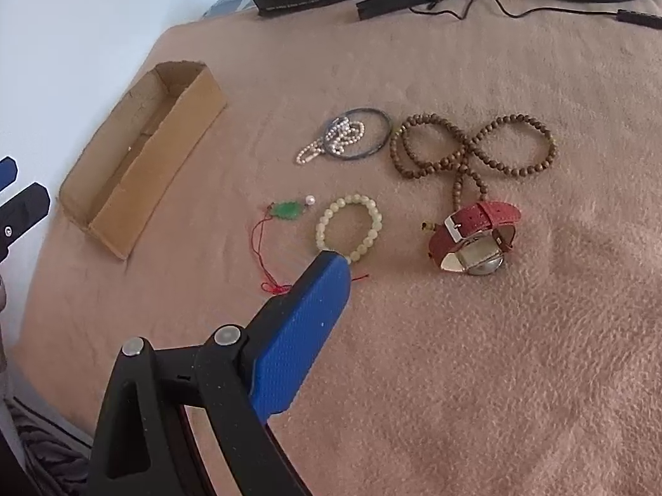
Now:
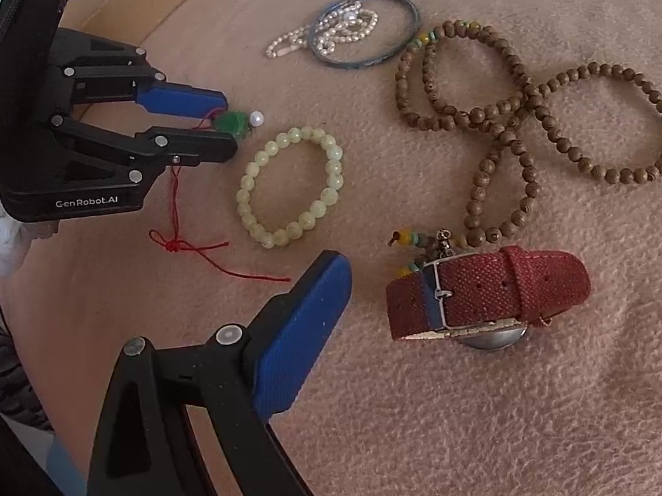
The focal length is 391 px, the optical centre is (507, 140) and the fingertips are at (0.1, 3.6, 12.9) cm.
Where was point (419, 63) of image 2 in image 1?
[401, 144]
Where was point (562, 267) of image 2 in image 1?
[505, 207]
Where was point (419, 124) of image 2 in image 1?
[415, 175]
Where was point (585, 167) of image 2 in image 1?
[507, 172]
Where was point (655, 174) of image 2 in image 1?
[547, 165]
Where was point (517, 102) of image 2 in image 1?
[463, 150]
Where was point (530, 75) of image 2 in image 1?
[465, 134]
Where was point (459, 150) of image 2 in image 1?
[440, 183]
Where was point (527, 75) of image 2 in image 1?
[464, 134]
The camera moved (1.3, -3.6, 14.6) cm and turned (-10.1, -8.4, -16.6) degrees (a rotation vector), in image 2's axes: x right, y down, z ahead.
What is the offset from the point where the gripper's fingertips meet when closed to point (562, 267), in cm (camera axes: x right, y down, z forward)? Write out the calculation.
In image 1: (505, 207)
Lens distortion: small
With the camera's turn undone = (505, 207) rotated by (10.1, 8.4, 16.6) degrees = (553, 143)
Disparity in y = 143 - 267 = -124 px
Pixels from centre = 143 - 140 = 3 px
Depth = (focal length * move down - pixels from centre * move ahead) / disparity = (391 * (-3.6) - 3 * 14.6) / (-124) = (-1407.6 - 43.8) / (-124) = -1451.4 / (-124) = 11.7 cm
Right of the camera: about 1.7 cm
Down from the camera: about 4.0 cm
Offset = (right, down, depth) - fingertips = (1.7, 4.0, 11.7) - (0.1, 3.6, 12.9) = (1.6, 0.4, -1.2) cm
Between the fingers? yes
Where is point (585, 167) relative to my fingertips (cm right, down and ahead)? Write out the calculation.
In image 1: (507, 172)
Lens distortion: small
With the camera's turn undone = (507, 172) rotated by (10.1, 8.4, 16.6) degrees = (565, 111)
Disparity in y = 111 - 167 = -56 px
Pixels from centre = 111 - 140 = -29 px
Depth = (focal length * move down - pixels from centre * move ahead) / disparity = (391 * (-3.6) - (-29) * 14.6) / (-56) = (-1407.6 - (-423.4)) / (-56) = -984.2 / (-56) = 17.6 cm
Right of the camera = (x - centre x) * depth / focal length = (585 - 507) * 17.6 / 391 = 3.5 cm
Down from the camera = (y - centre y) * depth / focal length = (167 - 140) * 17.6 / 391 = 1.2 cm
Offset = (right, down, depth) - fingertips = (3.5, 1.2, 17.6) - (0.1, 3.6, 12.9) = (3.4, -2.4, 4.7) cm
Between the fingers? no
